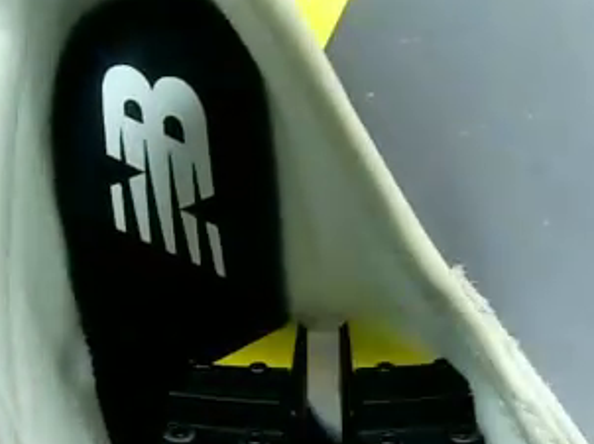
Prompt: Not the pixel distance, the real one: how far is pixel (x=445, y=152) from the black insole seen at (x=160, y=193), in millimeters? Digits only.
Response: 107

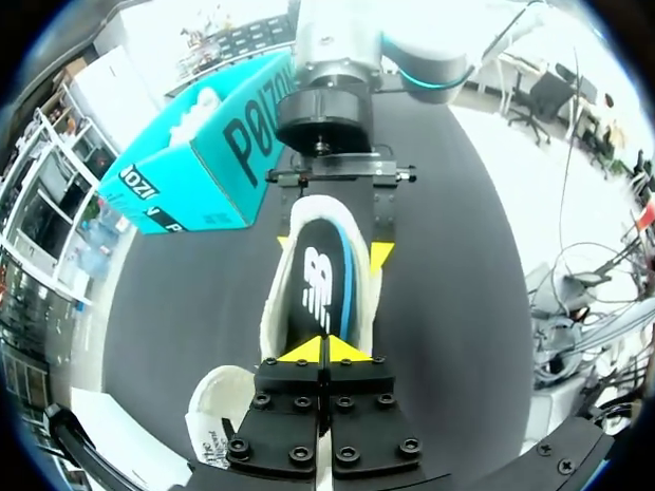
Prompt: Not the pixel distance, the real one: how far is the dark insole seen at (x=317, y=295) from pixel (x=502, y=324), in millimeters? Digits only.
Response: 223

